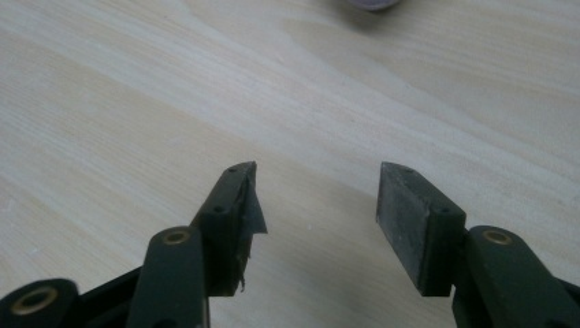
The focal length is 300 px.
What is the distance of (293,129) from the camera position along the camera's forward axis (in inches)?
5.90

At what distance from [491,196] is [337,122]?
74mm

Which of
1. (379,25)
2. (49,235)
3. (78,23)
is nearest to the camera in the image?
(379,25)

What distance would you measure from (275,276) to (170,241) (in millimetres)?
85

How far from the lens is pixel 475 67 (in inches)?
5.37

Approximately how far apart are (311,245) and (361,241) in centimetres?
2.3

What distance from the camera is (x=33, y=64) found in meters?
0.196

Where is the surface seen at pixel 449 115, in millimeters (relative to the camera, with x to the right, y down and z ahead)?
(73, -22, 135)

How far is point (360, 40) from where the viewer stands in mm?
150

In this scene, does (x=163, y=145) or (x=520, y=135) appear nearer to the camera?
(x=520, y=135)

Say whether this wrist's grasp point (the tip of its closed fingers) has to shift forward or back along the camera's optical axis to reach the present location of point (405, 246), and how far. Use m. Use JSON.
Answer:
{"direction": "back", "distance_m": 0.029}

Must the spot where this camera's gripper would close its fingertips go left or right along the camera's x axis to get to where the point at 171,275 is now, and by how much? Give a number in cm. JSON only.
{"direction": "left", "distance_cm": 3.1}

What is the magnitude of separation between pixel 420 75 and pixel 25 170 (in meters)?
0.233

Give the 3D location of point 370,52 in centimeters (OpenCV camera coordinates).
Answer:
(4.0, -5.6, 14.8)

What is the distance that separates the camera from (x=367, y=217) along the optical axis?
0.135 meters

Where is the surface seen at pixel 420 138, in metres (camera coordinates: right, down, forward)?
(0.060, -0.012, 0.136)

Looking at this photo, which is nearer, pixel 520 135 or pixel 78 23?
pixel 520 135

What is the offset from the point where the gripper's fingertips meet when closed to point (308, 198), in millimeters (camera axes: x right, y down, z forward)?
(0, 10, 30)

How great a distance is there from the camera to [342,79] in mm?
149

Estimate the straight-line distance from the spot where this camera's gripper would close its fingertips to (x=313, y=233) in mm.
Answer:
37

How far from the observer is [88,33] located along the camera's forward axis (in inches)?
7.46

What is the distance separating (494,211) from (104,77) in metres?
0.220

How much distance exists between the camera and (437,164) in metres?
0.133

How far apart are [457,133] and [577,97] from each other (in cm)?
5.0

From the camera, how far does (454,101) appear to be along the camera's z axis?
0.136m

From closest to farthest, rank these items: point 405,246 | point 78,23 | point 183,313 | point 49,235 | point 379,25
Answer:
1. point 183,313
2. point 405,246
3. point 379,25
4. point 49,235
5. point 78,23

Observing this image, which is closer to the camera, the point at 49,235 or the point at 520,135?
the point at 520,135
